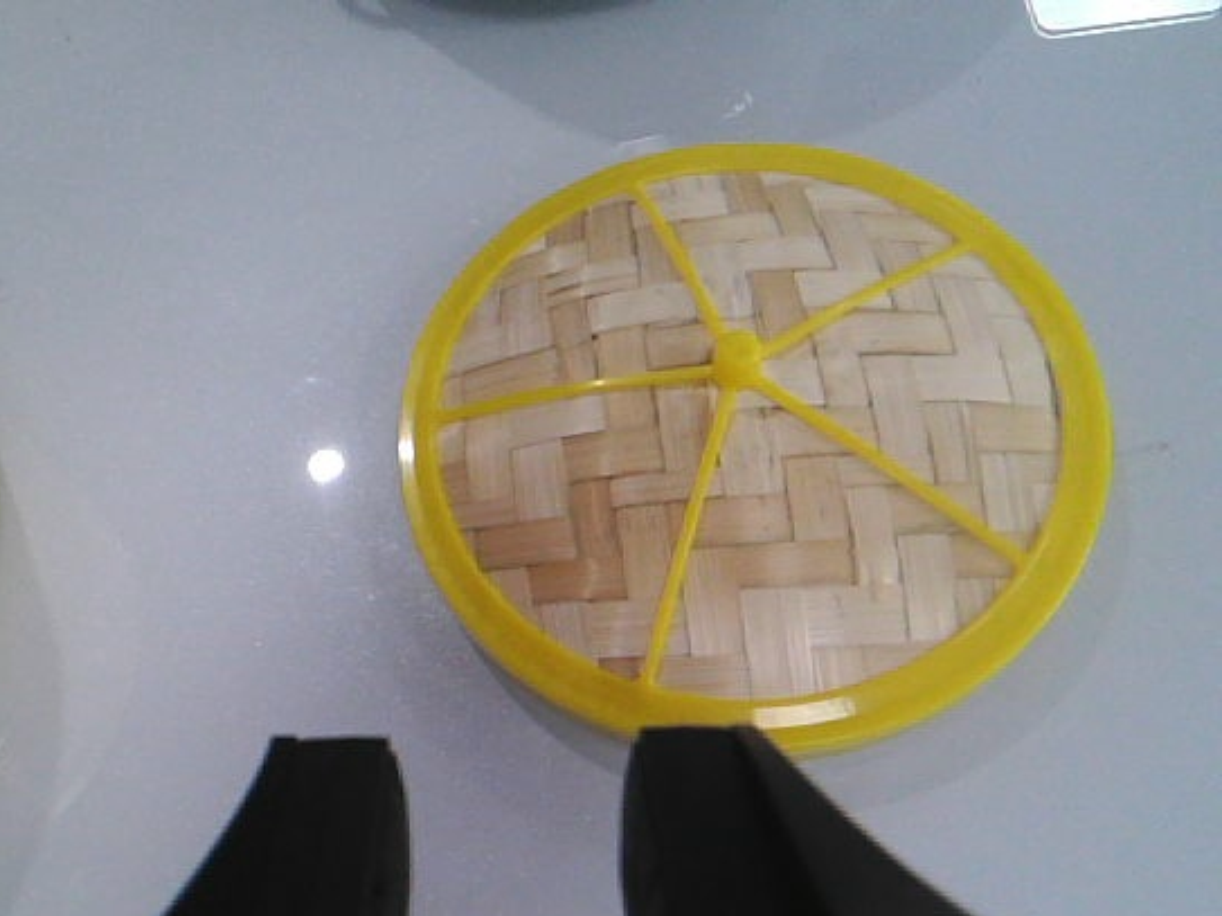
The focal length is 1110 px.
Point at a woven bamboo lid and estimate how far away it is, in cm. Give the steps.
Location: (759, 439)
Opposite edges: (404, 416), (1109, 473)
Size in pixels = sqrt((1109 - 404)**2 + (473 - 416)**2) = 707 px
Physical size ~ 21.6 cm
Depth = focal length * physical size / size in pixels = 1110 * 21.6 / 707 = 33.9 cm
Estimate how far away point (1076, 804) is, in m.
0.31
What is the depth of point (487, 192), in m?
0.43
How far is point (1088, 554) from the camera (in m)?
0.32
